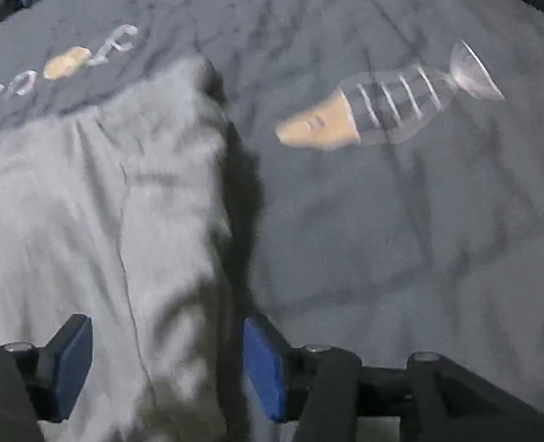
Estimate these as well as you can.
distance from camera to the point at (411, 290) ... 20 cm
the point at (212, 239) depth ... 21 cm
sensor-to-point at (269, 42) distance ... 38 cm
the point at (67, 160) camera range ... 28 cm
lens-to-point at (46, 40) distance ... 56 cm
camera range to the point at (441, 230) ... 22 cm
